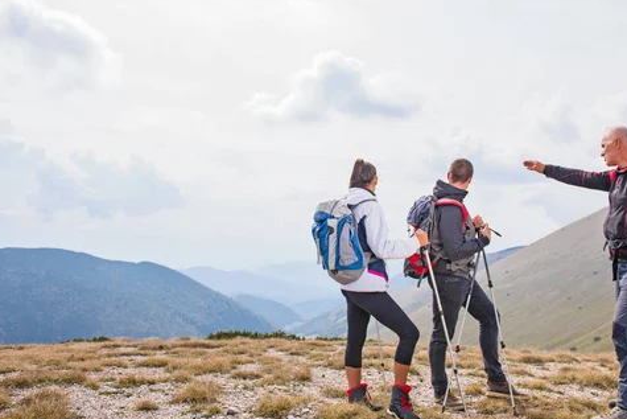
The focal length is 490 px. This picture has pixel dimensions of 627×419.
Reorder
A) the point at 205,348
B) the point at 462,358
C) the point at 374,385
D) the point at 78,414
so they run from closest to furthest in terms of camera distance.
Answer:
1. the point at 78,414
2. the point at 374,385
3. the point at 462,358
4. the point at 205,348

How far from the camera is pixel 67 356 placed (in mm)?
13962

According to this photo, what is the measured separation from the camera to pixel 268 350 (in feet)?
52.9

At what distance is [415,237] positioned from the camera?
23.7 ft

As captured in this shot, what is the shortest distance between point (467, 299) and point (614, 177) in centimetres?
300

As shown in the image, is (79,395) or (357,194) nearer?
(357,194)

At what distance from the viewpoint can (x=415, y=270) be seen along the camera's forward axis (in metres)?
8.20

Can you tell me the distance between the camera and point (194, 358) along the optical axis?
533 inches

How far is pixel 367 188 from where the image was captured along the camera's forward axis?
753cm

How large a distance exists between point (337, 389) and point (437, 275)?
10.8 ft

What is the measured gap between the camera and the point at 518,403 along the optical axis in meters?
8.34

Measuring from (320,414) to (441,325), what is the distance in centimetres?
242

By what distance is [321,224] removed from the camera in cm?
725

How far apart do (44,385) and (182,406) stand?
3.58 meters

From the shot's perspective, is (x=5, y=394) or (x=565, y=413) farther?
(x=5, y=394)

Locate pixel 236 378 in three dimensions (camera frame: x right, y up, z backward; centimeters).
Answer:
(-172, -382, -1128)

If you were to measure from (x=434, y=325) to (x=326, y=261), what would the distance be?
8.54ft

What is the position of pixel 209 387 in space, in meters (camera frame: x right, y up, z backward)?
(-1.98, -3.41, -9.58)

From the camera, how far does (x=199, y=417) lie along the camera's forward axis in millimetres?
8233

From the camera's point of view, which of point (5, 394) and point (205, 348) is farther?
point (205, 348)

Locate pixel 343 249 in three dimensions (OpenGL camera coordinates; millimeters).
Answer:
(438, -565, -6971)

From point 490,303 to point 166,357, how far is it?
9.35 metres

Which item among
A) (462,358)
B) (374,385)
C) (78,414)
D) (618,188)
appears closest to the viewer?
(618,188)
